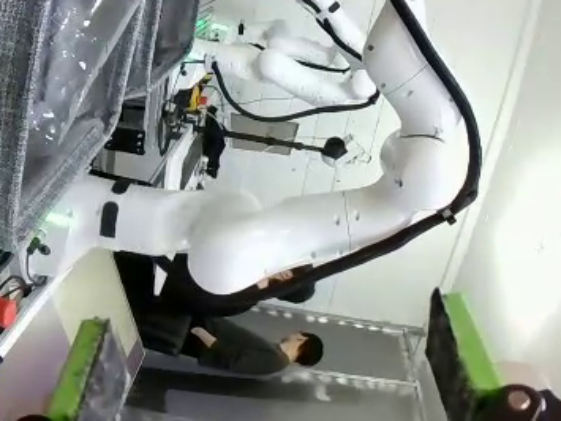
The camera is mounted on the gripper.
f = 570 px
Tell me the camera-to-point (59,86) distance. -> 48 centimeters
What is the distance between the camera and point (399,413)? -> 396 centimeters
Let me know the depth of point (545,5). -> 321 centimeters
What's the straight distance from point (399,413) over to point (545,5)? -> 298 centimeters
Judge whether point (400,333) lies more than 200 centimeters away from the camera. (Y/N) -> Y
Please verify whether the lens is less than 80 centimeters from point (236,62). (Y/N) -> N
